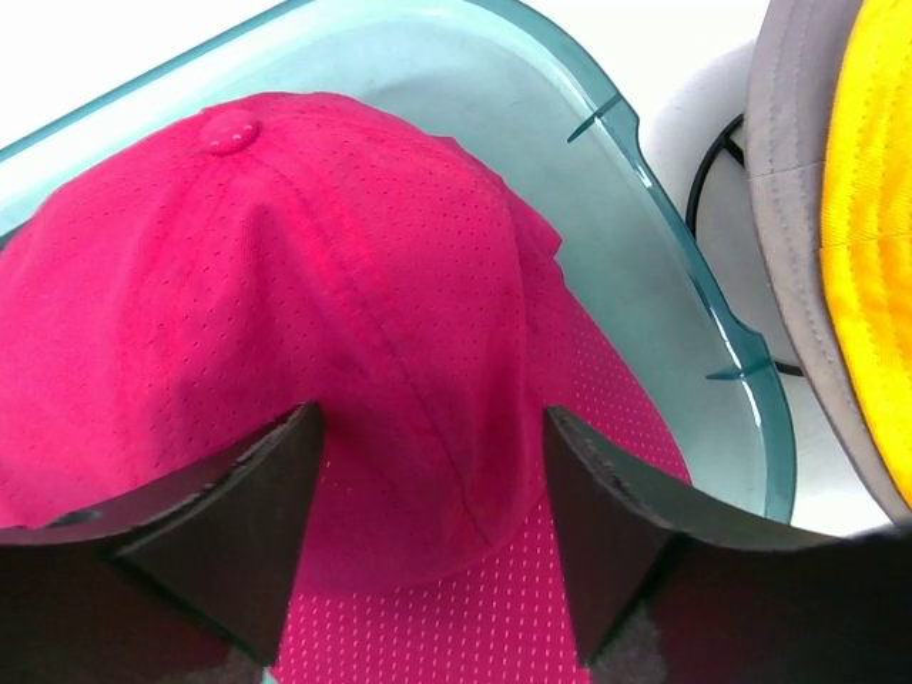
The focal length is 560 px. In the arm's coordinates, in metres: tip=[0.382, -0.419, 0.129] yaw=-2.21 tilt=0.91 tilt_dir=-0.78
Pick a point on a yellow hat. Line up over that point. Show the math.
Yellow hat: pixel (865, 220)
Spot straight below the gripper: (434, 412)
Offset right in the image ~ 0.106 m
Offset up in the image ~ 0.050 m
Image right, in the arm's axes = (cos(yaw), sin(yaw)) = (cos(-2.21), sin(-2.21)) = (-0.597, -0.803)
Image up, in the arm's axes = (-sin(yaw), cos(yaw)) = (0.803, -0.597)
Move = offset right * image right + offset up * image up = 0.106 * (-0.597, -0.803) + 0.050 * (0.803, -0.597) = (-0.023, -0.115) m
New position = tip + move = (0.382, -0.419) + (-0.023, -0.115) = (0.359, -0.534) m
Length of the move = sqrt((-0.023)**2 + (-0.115)**2) = 0.117 m
Lined up before moving (within 0.02 m)? 0.117 >= 0.02, so no
